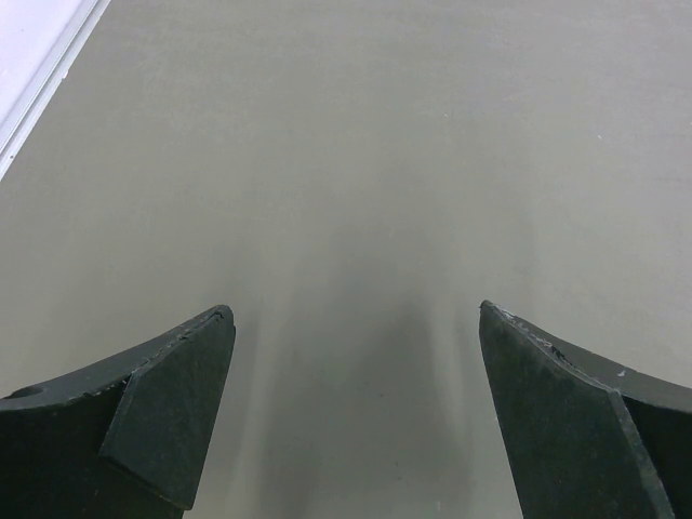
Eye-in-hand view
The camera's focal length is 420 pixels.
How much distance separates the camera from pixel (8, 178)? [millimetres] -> About 235 millimetres.
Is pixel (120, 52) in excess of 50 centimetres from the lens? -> No.
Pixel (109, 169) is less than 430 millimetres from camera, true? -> Yes.
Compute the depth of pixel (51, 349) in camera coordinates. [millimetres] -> About 192 millimetres.
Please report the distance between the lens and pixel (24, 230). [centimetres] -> About 22.0 centimetres.
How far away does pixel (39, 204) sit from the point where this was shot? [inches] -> About 8.9 inches.
